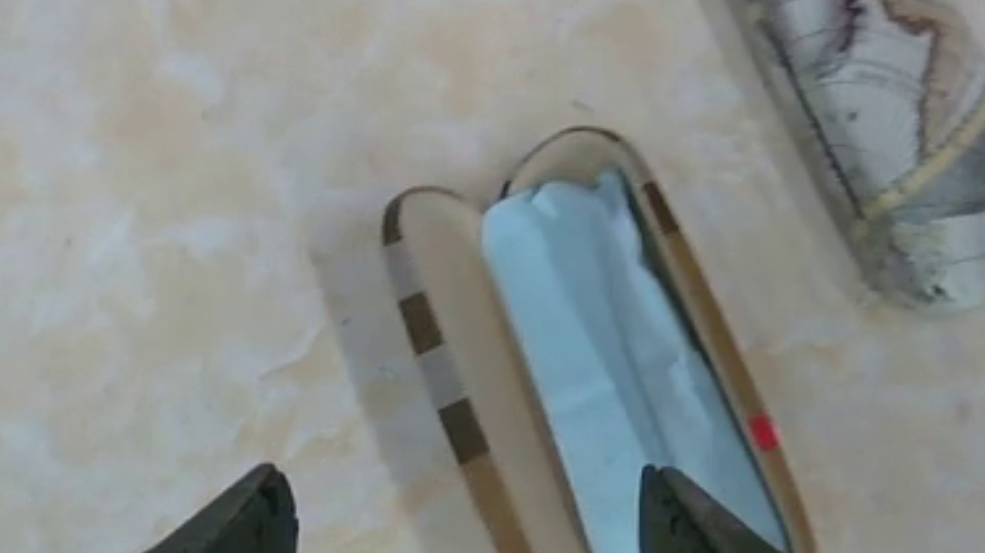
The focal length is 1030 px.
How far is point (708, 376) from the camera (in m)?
0.297
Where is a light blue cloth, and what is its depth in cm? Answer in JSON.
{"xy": [632, 399], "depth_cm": 32.1}
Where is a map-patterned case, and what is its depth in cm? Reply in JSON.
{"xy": [881, 79], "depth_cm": 32.2}
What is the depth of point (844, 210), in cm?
34.2
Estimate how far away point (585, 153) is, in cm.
30.8
